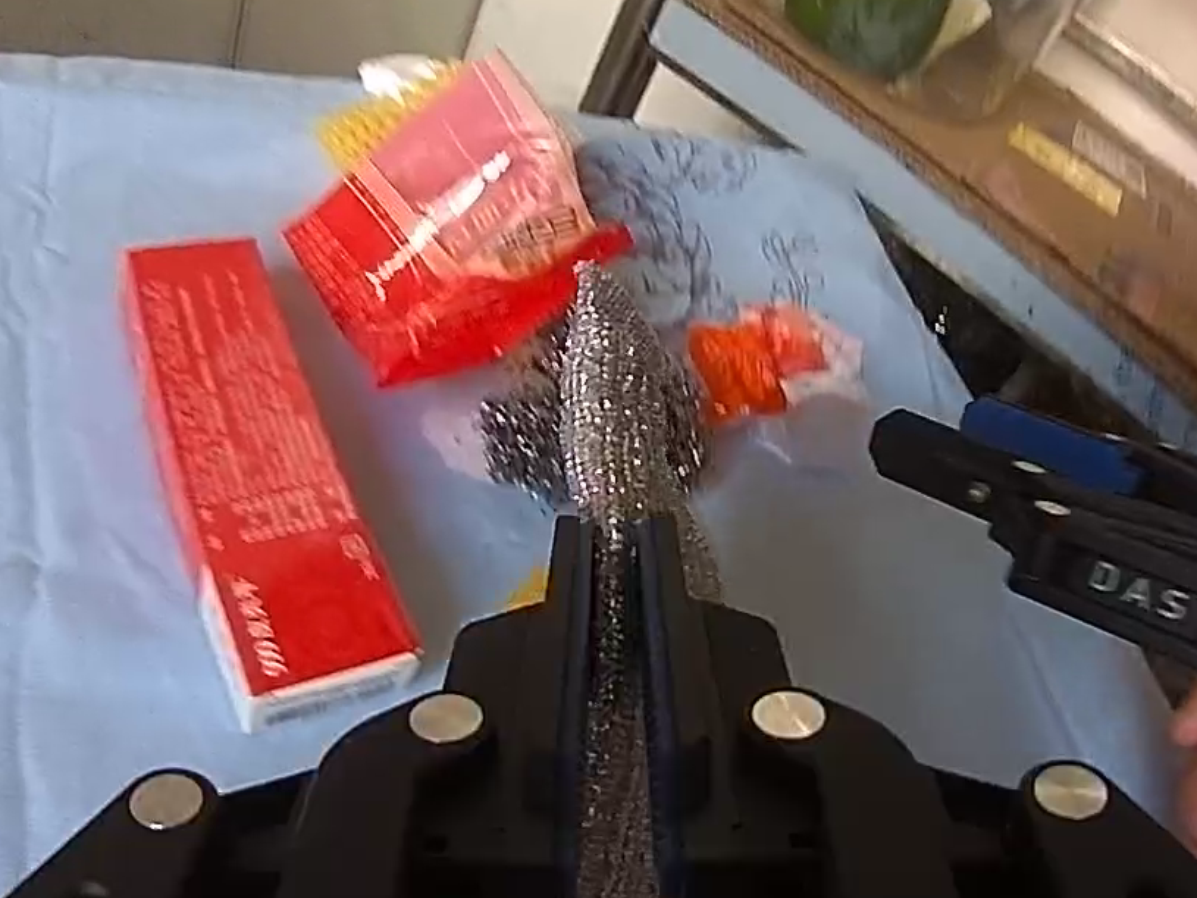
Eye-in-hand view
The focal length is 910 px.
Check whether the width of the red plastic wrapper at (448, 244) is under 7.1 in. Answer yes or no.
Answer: Yes.
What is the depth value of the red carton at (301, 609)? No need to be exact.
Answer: Somewhere near 7 in.
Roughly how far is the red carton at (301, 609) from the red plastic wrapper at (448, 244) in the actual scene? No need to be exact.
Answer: Roughly 4 in in a straight line.
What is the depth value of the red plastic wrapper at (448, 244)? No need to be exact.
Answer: It's roughly 10 in from the lens.
